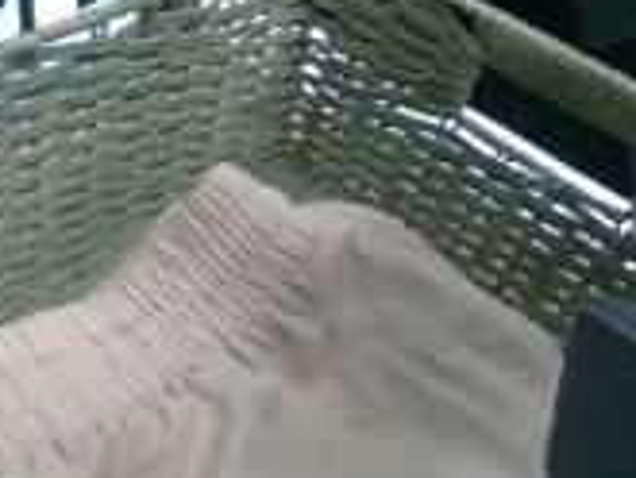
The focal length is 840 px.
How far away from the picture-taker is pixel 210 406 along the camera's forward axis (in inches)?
11.00

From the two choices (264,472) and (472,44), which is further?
(472,44)

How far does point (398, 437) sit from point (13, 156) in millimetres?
174

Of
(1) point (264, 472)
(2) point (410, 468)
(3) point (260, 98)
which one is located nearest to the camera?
(1) point (264, 472)

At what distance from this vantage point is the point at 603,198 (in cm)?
35.6

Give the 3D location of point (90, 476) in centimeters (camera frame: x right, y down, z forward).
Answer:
(-6.7, 7.0, 23.7)

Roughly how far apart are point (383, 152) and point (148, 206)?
0.11 meters

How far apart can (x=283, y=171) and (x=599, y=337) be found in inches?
13.67

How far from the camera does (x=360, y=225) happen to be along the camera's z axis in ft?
1.06

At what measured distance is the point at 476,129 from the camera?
0.38 metres

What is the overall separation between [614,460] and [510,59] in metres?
0.28

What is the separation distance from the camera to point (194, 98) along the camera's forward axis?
1.197 feet

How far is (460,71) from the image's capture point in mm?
366

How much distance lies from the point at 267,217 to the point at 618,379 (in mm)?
225

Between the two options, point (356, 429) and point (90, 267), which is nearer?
point (356, 429)

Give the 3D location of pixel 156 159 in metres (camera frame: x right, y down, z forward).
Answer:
(-0.071, -0.035, 0.364)

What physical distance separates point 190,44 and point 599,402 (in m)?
0.28

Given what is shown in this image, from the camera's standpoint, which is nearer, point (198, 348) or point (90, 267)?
point (198, 348)

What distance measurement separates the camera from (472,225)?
0.40 m

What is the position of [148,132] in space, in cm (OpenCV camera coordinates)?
(-7.2, -4.4, 35.0)

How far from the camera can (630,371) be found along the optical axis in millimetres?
91

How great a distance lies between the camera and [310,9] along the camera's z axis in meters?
0.40

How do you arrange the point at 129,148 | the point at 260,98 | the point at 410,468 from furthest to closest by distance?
1. the point at 260,98
2. the point at 129,148
3. the point at 410,468
